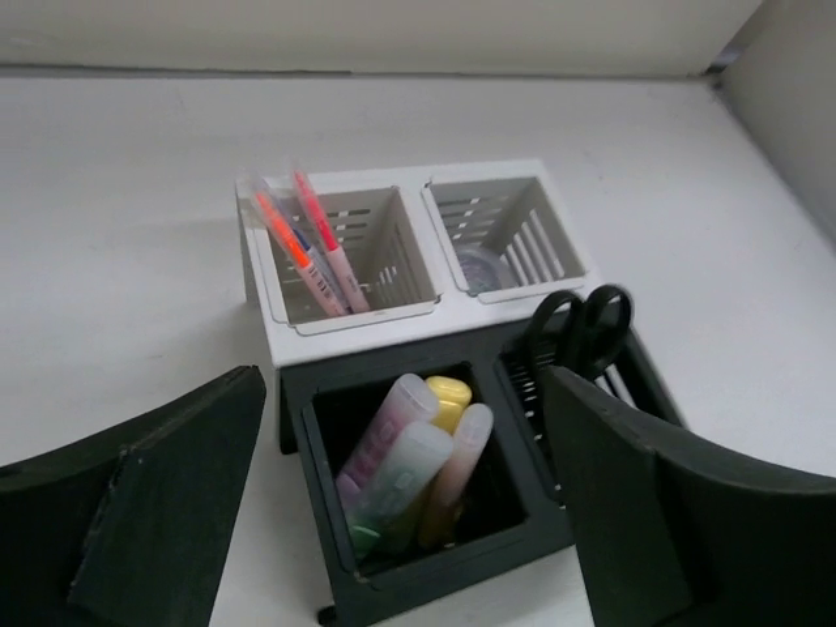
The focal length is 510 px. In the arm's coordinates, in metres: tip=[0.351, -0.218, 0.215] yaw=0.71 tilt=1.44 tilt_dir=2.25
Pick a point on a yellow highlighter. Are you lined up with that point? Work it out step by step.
Yellow highlighter: pixel (453, 395)
Spot straight below the gripper: (351, 477)
Gap right in the picture ≈ 0.040 m
Gap up in the picture ≈ 0.029 m
Picture right, in the arm's axes = (cos(yaw), sin(yaw)) = (cos(0.71), sin(0.71)) = (0.758, 0.652)
Picture up, in the arm's axes = (-sin(yaw), cos(yaw)) = (-0.652, 0.758)
Move = gap right × picture right + gap up × picture up = 0.040 × (0.758, 0.652) + 0.029 × (-0.652, 0.758) = (0.011, 0.048) m
Target = tip + move = (0.351, -0.218) + (0.011, 0.048) = (0.362, -0.170) m
Length of the move = √(0.011² + 0.048²) = 0.049 m
Lined up (within 0.02 m)? 0.049 ≥ 0.02, so no
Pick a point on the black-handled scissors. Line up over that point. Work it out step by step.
Black-handled scissors: pixel (591, 342)
Spot straight below the gripper: (351, 477)
Gap right in the picture ≈ 0.112 m
Gap up in the picture ≈ 0.061 m
Picture right, in the arm's axes = (cos(yaw), sin(yaw)) = (cos(0.71), sin(0.71)) = (0.758, 0.652)
Picture up, in the arm's axes = (-sin(yaw), cos(yaw)) = (-0.652, 0.758)
Move = gap right × picture right + gap up × picture up = 0.112 × (0.758, 0.652) + 0.061 × (-0.652, 0.758) = (0.045, 0.119) m
Target = tip + move = (0.351, -0.218) + (0.045, 0.119) = (0.396, -0.099) m
Length of the move = √(0.045² + 0.119²) = 0.127 m
Already lined up (within 0.02 m)? 0.127 ≥ 0.02, so no
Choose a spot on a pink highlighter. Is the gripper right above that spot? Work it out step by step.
Pink highlighter: pixel (335, 255)
Spot straight below the gripper: (351, 477)
Gap right in the picture ≈ -0.020 m
Gap up in the picture ≈ 0.112 m
Picture right, in the arm's axes = (cos(yaw), sin(yaw)) = (cos(0.71), sin(0.71)) = (0.758, 0.652)
Picture up, in the arm's axes = (-sin(yaw), cos(yaw)) = (-0.652, 0.758)
Move = gap right × picture right + gap up × picture up = -0.020 × (0.758, 0.652) + 0.112 × (-0.652, 0.758) = (-0.088, 0.072) m
Target = tip + move = (0.351, -0.218) + (-0.088, 0.072) = (0.263, -0.146) m
Length of the move = √((-0.088)² + 0.072²) = 0.114 m
Lined up (within 0.02 m)? 0.114 ≥ 0.02, so no
